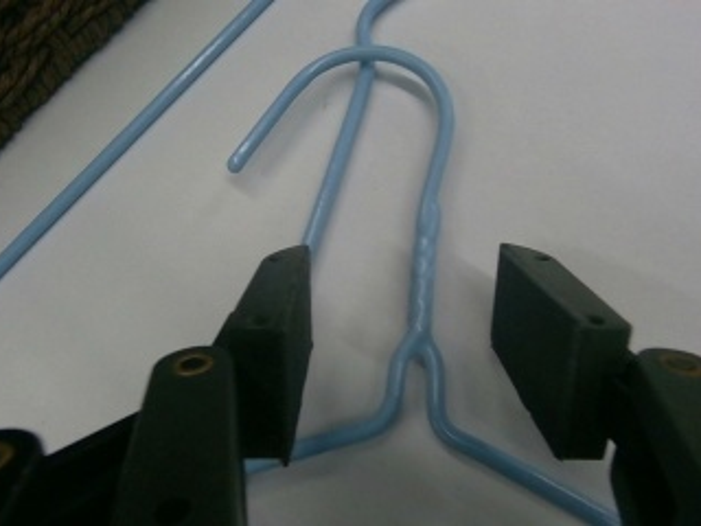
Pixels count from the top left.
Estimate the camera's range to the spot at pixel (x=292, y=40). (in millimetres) approx. 149 millimetres
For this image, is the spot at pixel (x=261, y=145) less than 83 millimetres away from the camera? no
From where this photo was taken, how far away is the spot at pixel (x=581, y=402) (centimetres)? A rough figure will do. approx. 7 centimetres
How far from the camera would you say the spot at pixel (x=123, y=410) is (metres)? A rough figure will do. approx. 0.12 metres
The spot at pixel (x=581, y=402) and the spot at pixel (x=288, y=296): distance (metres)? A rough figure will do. approx. 0.05 metres
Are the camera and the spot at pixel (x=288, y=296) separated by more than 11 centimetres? no
